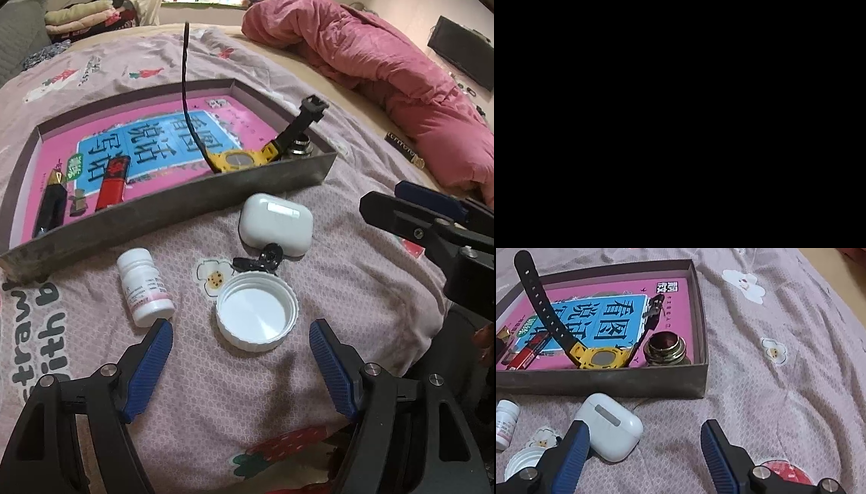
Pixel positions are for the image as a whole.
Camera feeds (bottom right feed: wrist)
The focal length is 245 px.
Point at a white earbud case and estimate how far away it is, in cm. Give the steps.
Location: (609, 426)
Endpoints: (591, 448), (623, 406)
Size in pixels = √((623 - 591)² + (448 - 406)²) = 53 px
Physical size ≈ 4.3 cm
Distance from the camera = focal length · physical size / size in pixels = 245 · 4.3 / 53 = 19.9 cm
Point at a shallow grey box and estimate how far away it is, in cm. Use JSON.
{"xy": [586, 380], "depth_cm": 20.8}
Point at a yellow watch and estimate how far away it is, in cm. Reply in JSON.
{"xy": [602, 358], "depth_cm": 22.6}
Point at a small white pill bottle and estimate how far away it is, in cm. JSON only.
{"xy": [502, 424], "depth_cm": 20.0}
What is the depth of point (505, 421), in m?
0.20
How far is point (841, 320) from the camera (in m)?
0.27
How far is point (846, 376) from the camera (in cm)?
19.8
